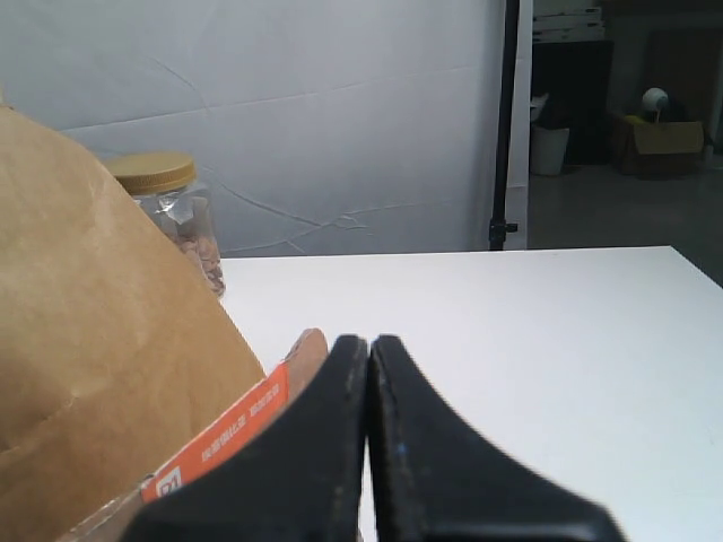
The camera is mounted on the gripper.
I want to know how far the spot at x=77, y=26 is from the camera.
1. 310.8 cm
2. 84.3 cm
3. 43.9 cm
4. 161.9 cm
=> 2
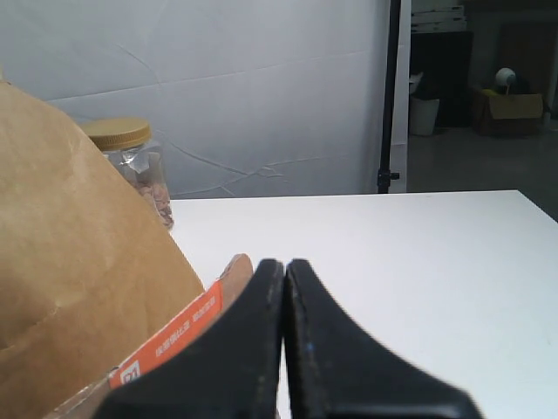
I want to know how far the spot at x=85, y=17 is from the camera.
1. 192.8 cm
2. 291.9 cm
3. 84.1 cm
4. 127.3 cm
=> 3
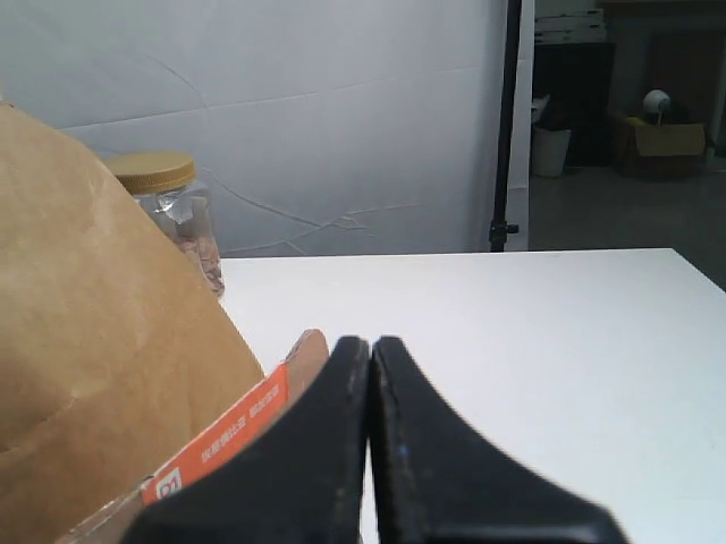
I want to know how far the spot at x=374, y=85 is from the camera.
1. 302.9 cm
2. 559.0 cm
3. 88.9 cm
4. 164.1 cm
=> 3
